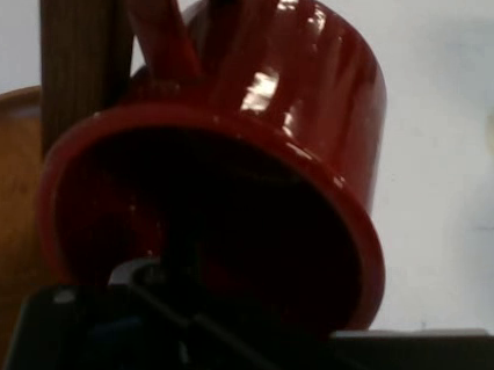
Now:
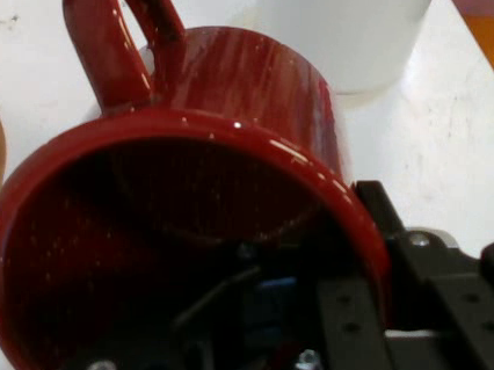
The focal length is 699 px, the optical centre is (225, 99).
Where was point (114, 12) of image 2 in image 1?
moved
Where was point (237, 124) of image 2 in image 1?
moved
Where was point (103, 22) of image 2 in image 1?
moved
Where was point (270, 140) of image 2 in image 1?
moved
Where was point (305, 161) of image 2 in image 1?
moved
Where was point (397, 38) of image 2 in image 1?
out of view
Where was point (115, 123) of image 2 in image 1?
moved
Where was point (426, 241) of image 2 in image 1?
on the gripper
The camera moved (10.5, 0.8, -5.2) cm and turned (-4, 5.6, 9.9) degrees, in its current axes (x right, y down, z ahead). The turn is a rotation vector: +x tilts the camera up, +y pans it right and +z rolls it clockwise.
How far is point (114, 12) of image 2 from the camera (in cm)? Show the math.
Same point in image 1: it moved, so can't triangulate
Estimated depth ≈ 14.3 cm
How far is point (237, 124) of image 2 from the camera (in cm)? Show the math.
Same point in image 1: it moved, so can't triangulate
Estimated depth ≈ 12.8 cm
